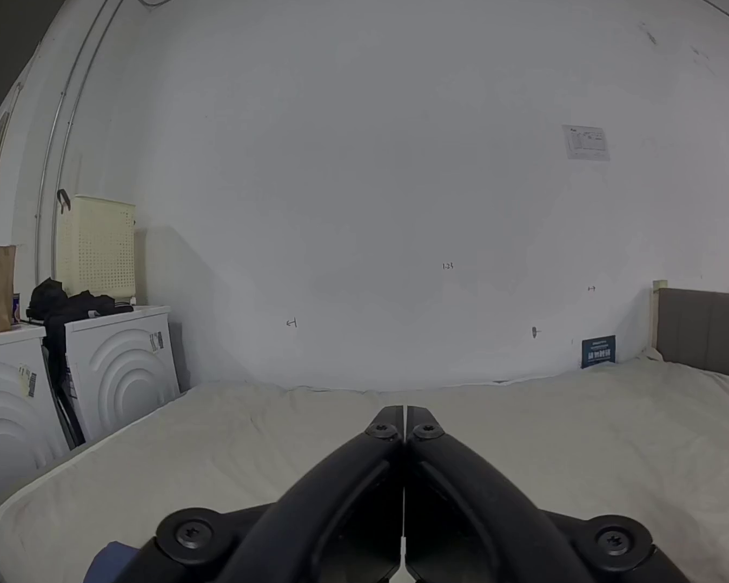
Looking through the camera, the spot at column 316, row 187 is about 4ft away.
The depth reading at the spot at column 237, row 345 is 4ft.
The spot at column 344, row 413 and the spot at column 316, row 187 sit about 3ft from each other.
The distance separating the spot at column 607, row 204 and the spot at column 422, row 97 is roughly 3ft.
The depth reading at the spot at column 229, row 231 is 4ft.
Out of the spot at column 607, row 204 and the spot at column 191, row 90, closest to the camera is the spot at column 607, row 204.
